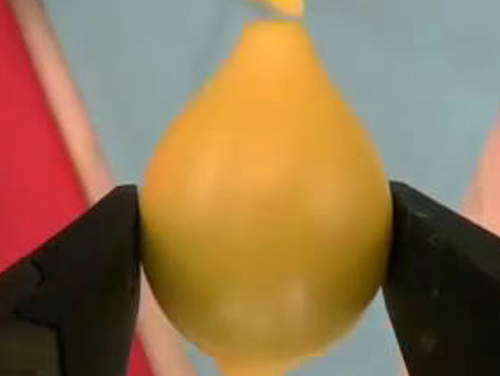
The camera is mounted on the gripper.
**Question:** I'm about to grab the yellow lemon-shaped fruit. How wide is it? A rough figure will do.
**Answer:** 4 cm

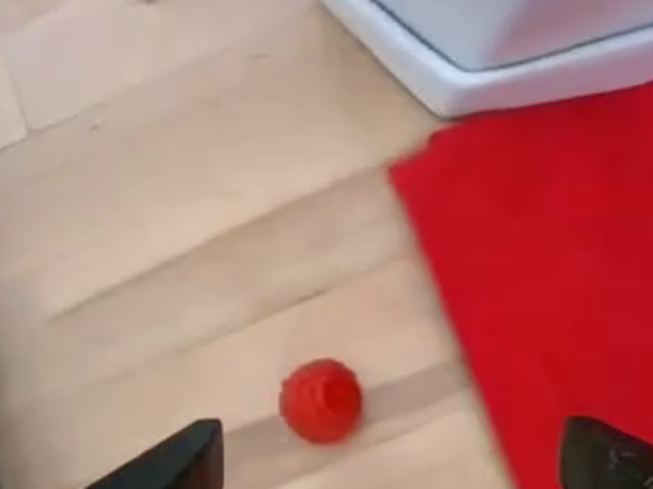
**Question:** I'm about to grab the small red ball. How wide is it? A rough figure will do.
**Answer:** 2 cm

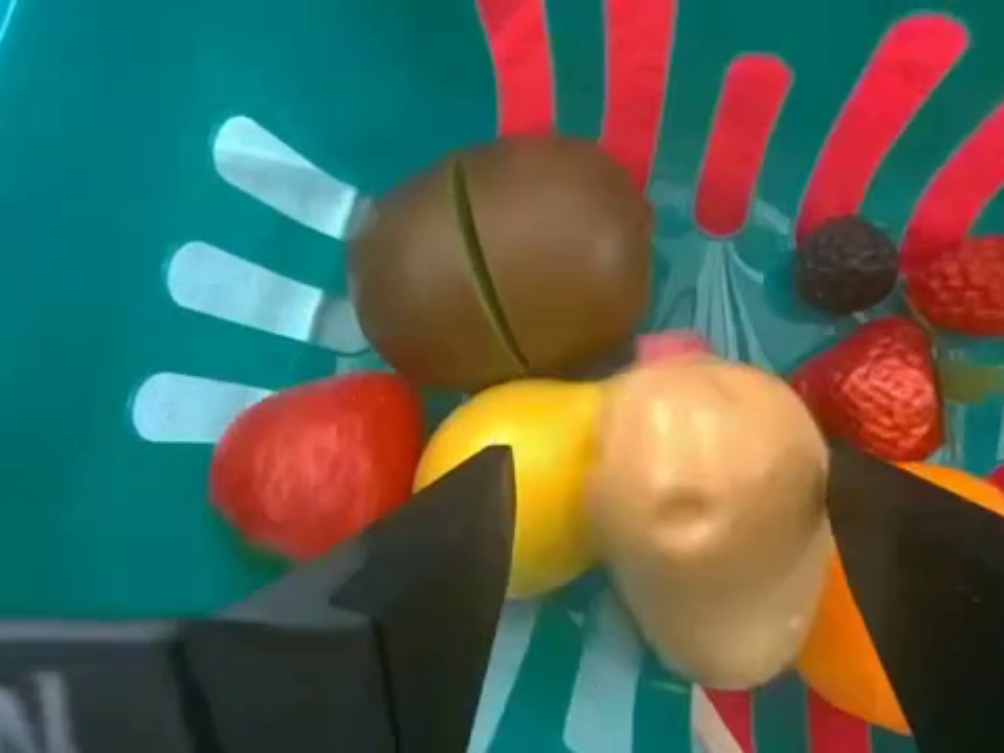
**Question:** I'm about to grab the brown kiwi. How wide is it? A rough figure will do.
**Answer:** 6 cm

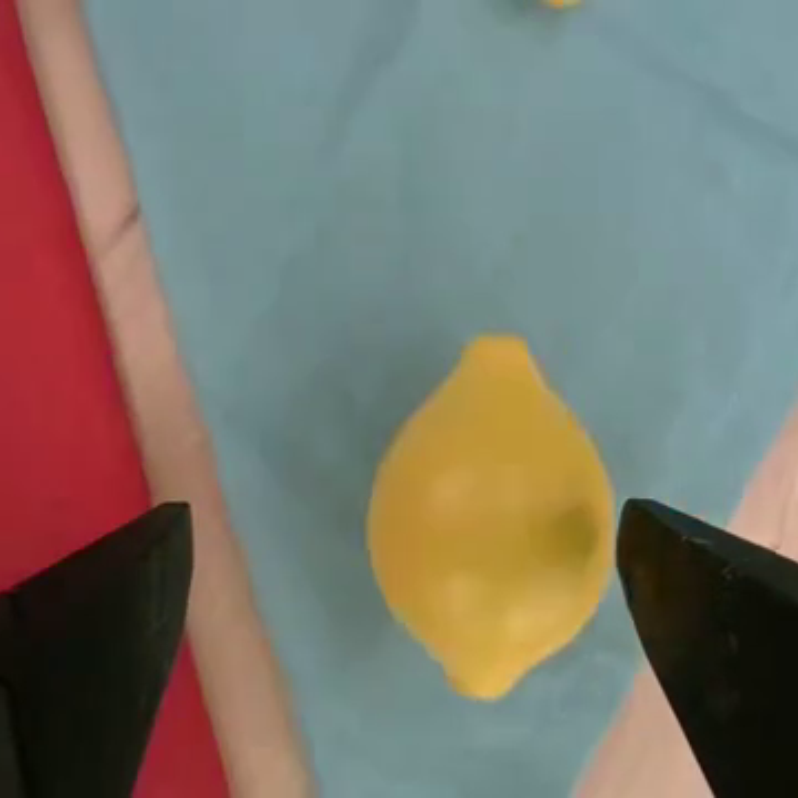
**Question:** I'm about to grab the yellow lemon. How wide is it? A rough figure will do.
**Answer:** 5 cm

